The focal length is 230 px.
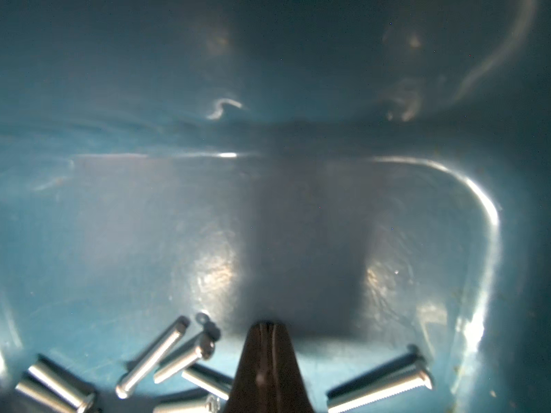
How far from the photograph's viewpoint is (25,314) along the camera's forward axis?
106 millimetres

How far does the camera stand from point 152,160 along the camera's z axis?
83 millimetres

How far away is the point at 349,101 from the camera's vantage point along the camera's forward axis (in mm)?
74

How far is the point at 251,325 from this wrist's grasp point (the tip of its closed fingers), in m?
0.011

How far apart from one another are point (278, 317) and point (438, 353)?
6.3 cm

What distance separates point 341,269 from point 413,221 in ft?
0.096

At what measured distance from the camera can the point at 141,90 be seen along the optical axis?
7.8 cm

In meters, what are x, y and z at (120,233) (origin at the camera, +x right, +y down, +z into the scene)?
(-0.062, 0.010, 0.091)

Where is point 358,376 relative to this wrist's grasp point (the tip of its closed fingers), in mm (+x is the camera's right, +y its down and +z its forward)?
(35, 15, 1)

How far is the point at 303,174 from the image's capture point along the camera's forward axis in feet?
0.262

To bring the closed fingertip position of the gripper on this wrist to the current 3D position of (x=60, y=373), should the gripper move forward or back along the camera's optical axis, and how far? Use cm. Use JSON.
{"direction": "forward", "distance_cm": 1.8}

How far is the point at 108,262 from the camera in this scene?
95mm

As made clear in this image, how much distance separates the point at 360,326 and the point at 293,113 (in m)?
0.079

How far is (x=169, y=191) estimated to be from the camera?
0.085 meters

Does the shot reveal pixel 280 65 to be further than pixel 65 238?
No

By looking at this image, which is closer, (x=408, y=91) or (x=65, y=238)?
(x=408, y=91)

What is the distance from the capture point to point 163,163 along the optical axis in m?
0.083

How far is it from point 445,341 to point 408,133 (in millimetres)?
74

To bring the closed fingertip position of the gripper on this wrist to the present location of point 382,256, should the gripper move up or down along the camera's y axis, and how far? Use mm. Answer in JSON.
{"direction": "up", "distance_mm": 34}

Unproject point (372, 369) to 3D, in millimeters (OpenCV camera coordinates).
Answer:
(39, 62, 94)

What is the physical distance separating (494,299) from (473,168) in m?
0.045

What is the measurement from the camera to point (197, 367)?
0.340ft

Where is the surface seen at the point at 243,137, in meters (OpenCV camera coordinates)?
(-0.011, -0.022, 0.079)

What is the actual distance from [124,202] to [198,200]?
0.096 ft
